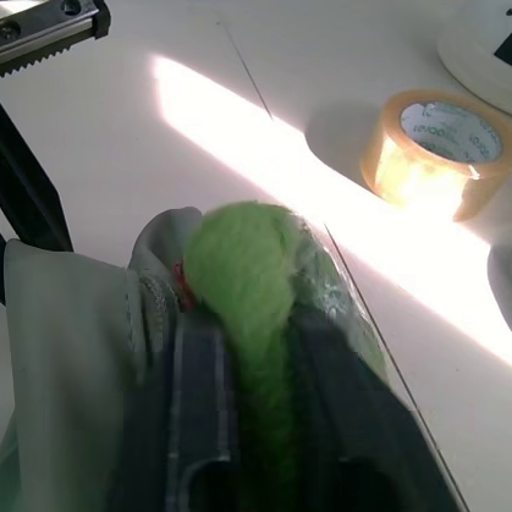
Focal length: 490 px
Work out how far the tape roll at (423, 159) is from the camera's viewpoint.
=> Estimated at 0.33m.
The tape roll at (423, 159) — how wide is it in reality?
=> 0.09m, roughly.
